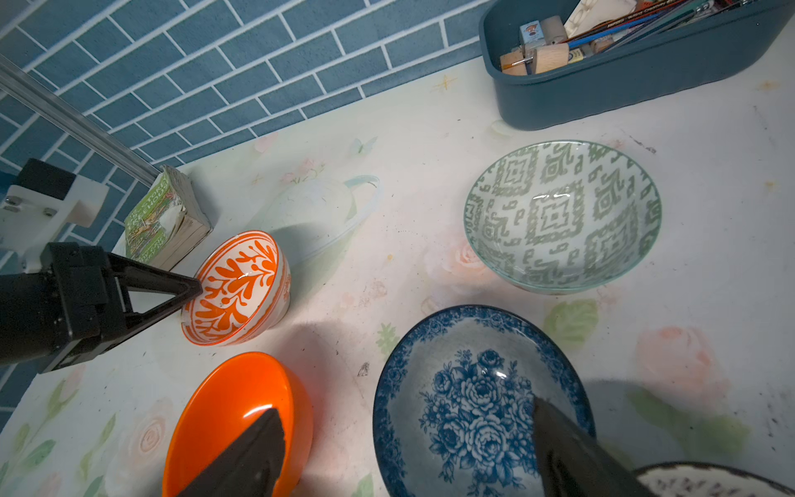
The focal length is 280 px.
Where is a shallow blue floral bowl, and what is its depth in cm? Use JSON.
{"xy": [473, 363], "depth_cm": 20.4}
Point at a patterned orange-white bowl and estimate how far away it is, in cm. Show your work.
Pixel: (241, 304)
Endpoints: (181, 324), (286, 261)
Span in the image = √((286 − 181)² + (324 − 261)²) = 122 px
Physical span ≈ 11.7 cm
Depth = focal length × physical span ÷ span in the image = 280 × 11.7 ÷ 122 = 26.9 cm
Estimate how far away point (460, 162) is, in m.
0.323
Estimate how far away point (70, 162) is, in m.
0.550
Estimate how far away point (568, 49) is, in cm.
28.6
